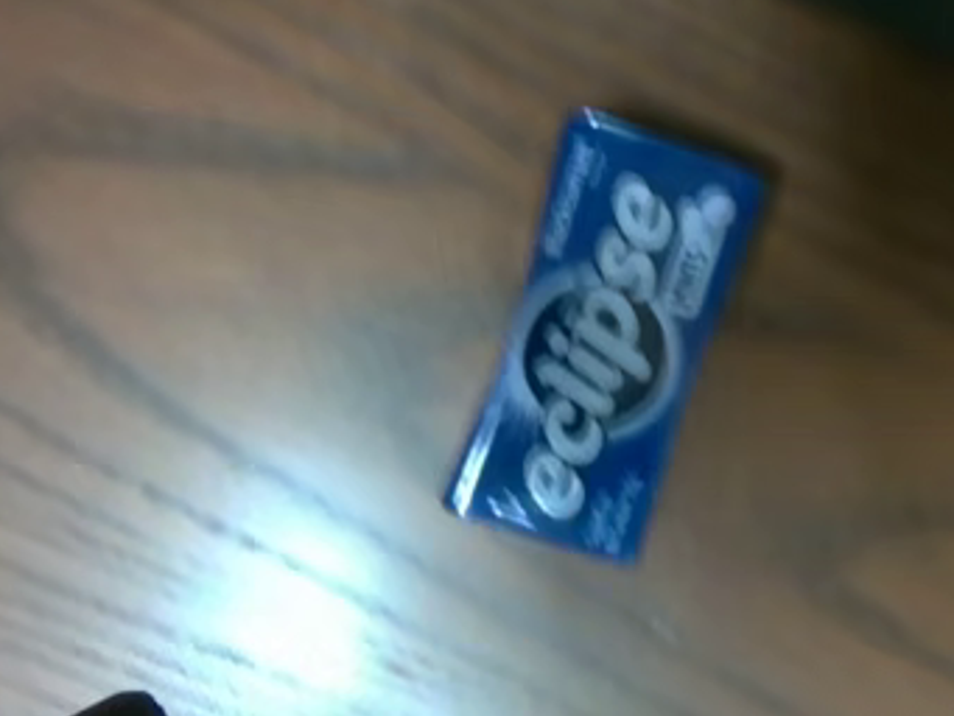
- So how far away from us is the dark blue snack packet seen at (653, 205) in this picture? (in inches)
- The dark blue snack packet seen at (653, 205) sits 6.4 in from the camera.
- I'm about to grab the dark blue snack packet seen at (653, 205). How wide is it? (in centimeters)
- A grasp on the dark blue snack packet seen at (653, 205) requires a jaw opening of about 3.4 cm.
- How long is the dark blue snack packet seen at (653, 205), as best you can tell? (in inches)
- The span of the dark blue snack packet seen at (653, 205) along its longest direction is 3.0 in.
